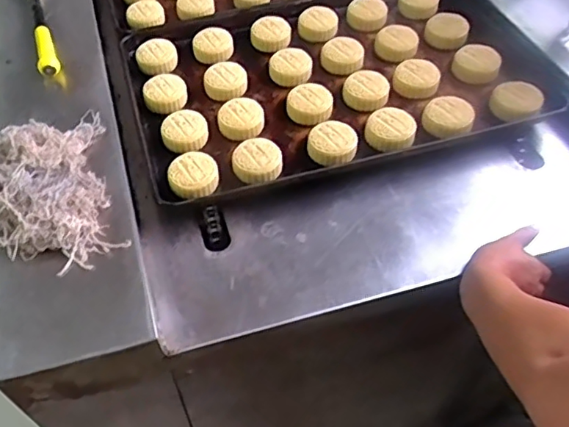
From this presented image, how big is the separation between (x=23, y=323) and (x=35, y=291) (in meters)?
0.041

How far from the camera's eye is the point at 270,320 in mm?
651

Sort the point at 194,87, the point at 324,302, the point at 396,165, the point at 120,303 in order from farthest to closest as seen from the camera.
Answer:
the point at 194,87 > the point at 396,165 > the point at 324,302 > the point at 120,303

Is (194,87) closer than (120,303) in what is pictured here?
No

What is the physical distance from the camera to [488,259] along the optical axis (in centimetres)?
67.0

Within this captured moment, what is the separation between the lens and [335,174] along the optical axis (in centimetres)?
77.1

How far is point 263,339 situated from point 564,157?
1.677ft

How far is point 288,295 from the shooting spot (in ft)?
2.211

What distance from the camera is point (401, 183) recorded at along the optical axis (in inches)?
30.14

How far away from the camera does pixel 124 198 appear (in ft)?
2.220

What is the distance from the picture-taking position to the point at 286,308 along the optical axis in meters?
0.661

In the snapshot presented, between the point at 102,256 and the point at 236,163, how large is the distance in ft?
0.714

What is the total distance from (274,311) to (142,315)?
0.159m

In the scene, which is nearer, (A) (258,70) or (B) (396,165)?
(B) (396,165)

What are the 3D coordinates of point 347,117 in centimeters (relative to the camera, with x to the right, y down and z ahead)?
(9.2, -14.3, 82.5)

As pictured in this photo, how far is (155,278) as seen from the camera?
680mm

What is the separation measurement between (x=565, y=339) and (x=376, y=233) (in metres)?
0.302

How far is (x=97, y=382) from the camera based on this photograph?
0.603 meters

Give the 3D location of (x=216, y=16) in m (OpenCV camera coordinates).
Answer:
(-0.120, -0.348, 0.954)

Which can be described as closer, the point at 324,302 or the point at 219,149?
the point at 324,302

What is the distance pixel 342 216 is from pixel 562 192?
32.6 centimetres

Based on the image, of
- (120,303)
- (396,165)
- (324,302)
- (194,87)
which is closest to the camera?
(120,303)

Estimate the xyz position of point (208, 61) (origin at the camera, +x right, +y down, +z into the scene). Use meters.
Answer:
(-0.127, -0.255, 0.904)
